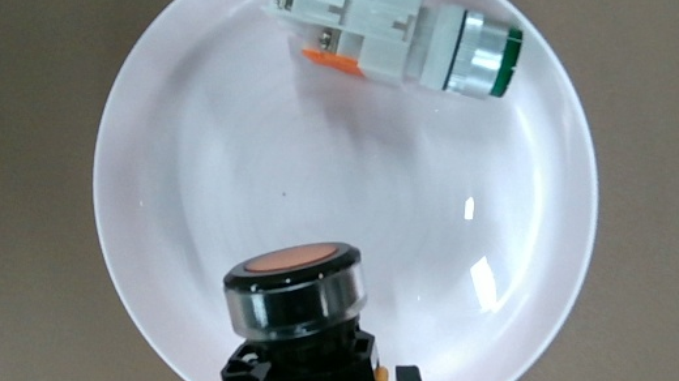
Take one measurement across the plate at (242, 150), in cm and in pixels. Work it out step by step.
Physical size: about 18.2 cm
Opposite edges: (94, 162), (595, 185)
Size in pixels = sqrt((595 - 94)^2 + (185 - 162)^2) = 502 px
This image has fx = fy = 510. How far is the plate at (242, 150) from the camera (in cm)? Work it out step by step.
Distance from the camera = focal length * physical size / size in pixels = 510 * 18.2 / 502 = 18.5 cm
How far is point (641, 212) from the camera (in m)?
0.191
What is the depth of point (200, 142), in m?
0.201
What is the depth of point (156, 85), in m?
0.191
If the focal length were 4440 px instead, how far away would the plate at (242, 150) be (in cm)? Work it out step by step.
Distance from the camera = focal length * physical size / size in pixels = 4440 * 18.2 / 502 = 161.0 cm
